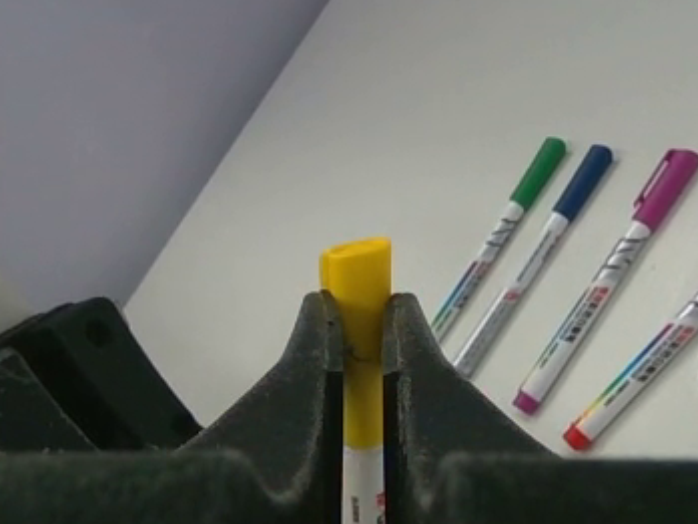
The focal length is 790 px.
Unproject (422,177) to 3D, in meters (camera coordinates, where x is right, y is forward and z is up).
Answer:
(0.048, 0.511, 0.055)

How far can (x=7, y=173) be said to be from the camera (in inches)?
28.31

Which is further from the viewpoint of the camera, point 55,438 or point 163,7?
point 163,7

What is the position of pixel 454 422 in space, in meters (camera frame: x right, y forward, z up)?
(0.011, 0.086, -0.017)

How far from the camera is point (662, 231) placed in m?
0.349

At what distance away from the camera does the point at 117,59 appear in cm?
74.7

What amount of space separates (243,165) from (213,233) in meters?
0.079

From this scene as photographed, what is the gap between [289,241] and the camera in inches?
23.34

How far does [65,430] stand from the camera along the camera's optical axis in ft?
0.599

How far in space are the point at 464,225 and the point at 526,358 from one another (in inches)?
4.31

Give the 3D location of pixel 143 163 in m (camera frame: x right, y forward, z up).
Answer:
(-0.203, 0.781, 0.097)

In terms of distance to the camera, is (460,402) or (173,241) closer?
(460,402)

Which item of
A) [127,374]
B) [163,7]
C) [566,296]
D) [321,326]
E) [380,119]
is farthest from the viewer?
[163,7]

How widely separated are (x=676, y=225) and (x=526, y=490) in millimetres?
340

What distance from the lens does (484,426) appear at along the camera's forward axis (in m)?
0.086

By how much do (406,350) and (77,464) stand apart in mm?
79

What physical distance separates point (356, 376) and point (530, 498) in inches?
3.50

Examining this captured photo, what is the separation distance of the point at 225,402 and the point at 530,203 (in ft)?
0.821

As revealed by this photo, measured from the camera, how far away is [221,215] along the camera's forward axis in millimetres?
713

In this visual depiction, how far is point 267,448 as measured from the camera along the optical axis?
7.9 cm

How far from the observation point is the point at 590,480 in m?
0.034

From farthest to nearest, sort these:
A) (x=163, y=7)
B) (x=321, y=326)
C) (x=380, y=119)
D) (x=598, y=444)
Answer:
(x=163, y=7) > (x=380, y=119) > (x=598, y=444) > (x=321, y=326)

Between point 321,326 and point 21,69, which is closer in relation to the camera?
point 321,326
